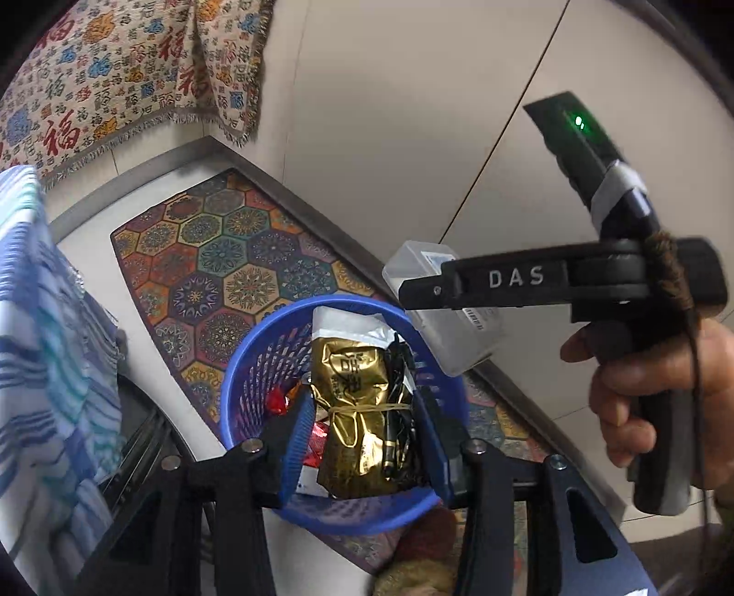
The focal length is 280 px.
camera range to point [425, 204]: 36.4 centimeters
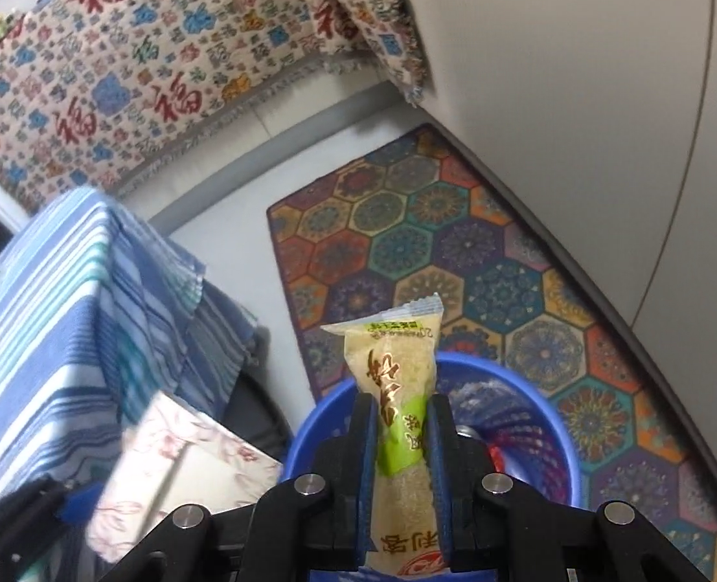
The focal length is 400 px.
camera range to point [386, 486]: 9.6 centimeters
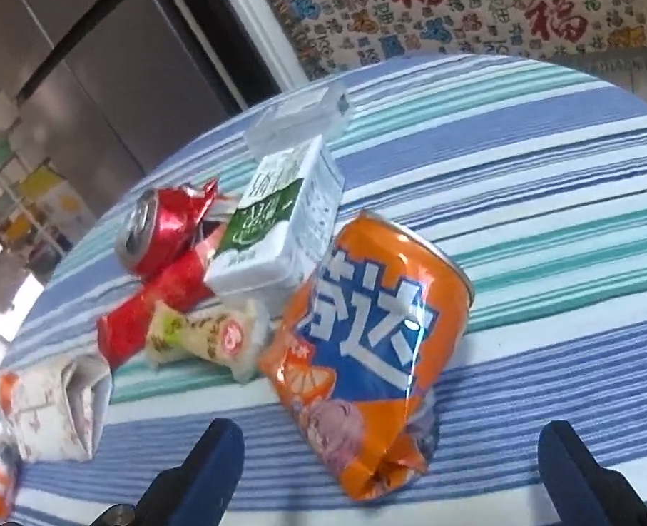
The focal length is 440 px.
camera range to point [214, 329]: 20.1 centimeters
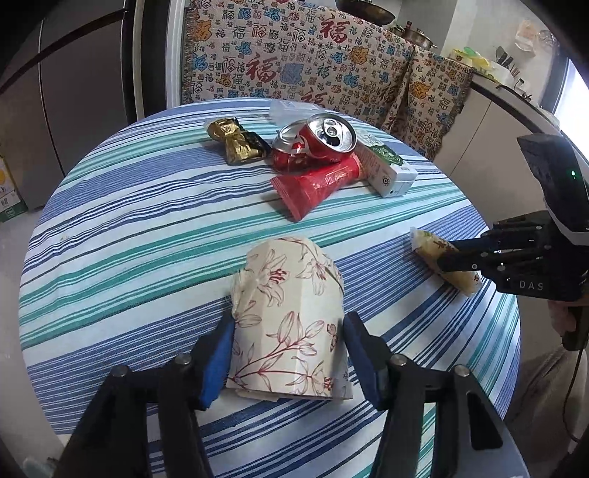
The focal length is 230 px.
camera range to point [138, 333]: 10.2 centimeters
